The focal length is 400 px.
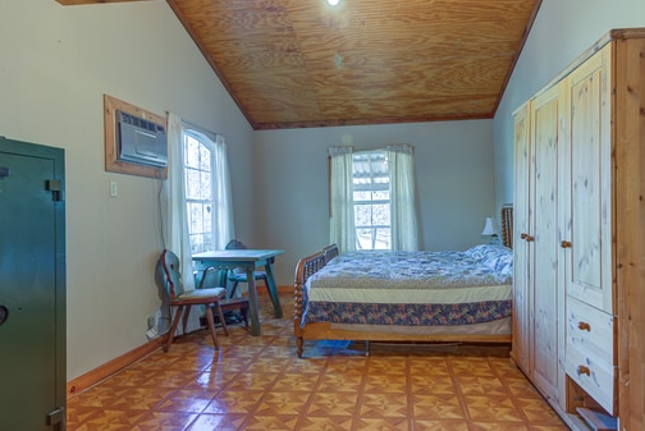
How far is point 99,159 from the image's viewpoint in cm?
307

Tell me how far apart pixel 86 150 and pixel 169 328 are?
1744mm

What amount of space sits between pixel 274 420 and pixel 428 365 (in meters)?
1.31

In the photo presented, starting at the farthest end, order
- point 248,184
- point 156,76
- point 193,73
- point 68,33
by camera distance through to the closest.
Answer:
point 248,184
point 193,73
point 156,76
point 68,33

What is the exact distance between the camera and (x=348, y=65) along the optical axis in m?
4.81

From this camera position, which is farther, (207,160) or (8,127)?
(207,160)

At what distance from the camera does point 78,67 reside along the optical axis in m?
2.93

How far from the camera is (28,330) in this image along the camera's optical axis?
74.0 inches

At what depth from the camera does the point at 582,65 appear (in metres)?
1.76

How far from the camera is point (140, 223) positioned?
350cm

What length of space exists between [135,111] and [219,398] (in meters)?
2.41

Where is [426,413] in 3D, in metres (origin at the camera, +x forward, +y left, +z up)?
(2.21, -0.61, -1.15)

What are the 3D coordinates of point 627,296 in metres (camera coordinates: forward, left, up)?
(1.48, -1.23, -0.32)

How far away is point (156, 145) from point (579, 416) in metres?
3.70

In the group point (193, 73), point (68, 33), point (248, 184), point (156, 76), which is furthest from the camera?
point (248, 184)

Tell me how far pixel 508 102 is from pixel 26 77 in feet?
15.4

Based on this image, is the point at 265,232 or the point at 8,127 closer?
the point at 8,127

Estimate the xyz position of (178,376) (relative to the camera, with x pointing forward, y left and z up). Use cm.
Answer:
(296, 105, -119)

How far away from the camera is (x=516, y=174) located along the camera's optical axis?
2.78 meters

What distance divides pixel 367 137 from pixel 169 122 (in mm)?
2945

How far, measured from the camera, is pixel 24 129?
8.26ft

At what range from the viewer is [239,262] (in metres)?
3.82
